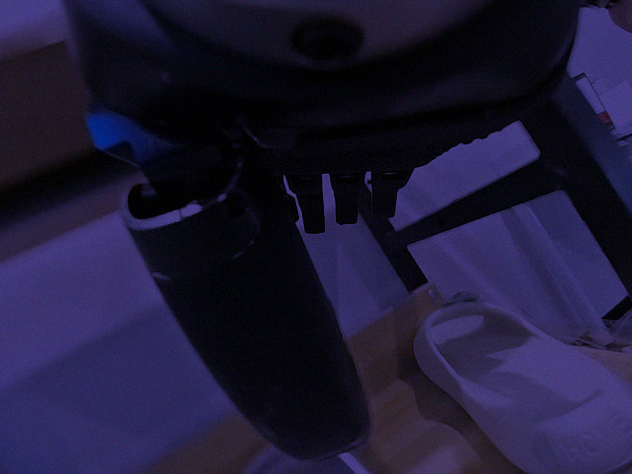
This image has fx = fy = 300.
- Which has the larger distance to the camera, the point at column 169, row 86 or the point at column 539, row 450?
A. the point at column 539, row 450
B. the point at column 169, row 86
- A. the point at column 539, row 450
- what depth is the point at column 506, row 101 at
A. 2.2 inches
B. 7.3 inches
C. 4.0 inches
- A. 2.2 inches
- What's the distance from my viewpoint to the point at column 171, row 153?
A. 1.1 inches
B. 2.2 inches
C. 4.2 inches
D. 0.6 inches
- B. 2.2 inches
